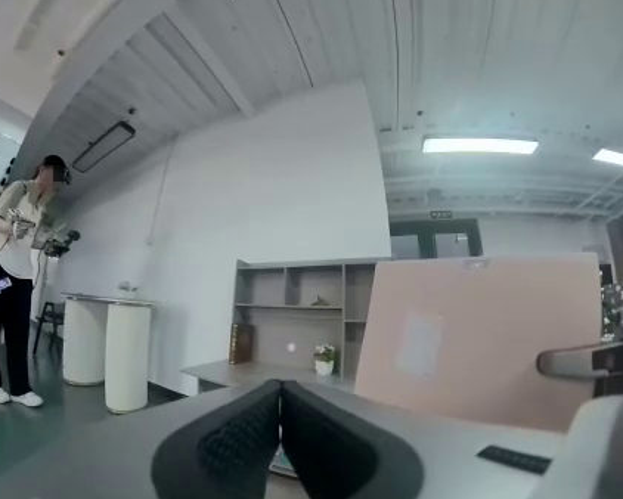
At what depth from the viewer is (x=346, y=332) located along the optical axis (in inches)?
43.63

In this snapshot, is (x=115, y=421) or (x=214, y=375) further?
(x=214, y=375)

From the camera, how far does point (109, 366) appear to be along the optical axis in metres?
0.934

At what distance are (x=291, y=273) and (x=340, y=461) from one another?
1.193 metres

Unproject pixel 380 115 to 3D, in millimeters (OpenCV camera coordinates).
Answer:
(700, -1323, 2073)

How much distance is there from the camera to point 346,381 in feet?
2.976

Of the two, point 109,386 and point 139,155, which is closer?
point 109,386

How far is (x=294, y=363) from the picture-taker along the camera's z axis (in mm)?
1128

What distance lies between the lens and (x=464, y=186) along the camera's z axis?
293.3cm

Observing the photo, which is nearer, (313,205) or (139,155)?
(313,205)

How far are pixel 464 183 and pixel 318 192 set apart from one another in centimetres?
258.2

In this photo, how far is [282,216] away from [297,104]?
105.4 centimetres

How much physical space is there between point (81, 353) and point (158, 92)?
2.385 m

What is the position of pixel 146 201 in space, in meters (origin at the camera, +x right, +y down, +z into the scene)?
(-1.684, -0.545, 1.938)

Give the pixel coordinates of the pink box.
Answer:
(480, 338)

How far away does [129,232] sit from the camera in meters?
1.902

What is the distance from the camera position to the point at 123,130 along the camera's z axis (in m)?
1.481

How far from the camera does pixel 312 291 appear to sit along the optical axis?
1.227 meters
